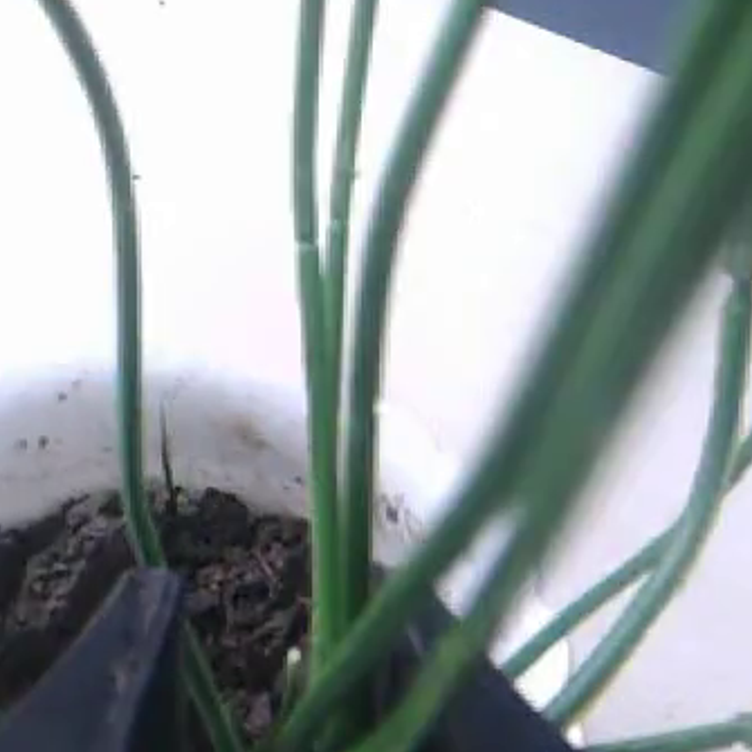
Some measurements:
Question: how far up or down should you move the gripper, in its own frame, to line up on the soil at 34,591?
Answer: 3.5 cm down.

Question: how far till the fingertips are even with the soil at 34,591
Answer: Approx. 6.6 cm.

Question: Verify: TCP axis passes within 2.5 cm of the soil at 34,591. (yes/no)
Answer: No.

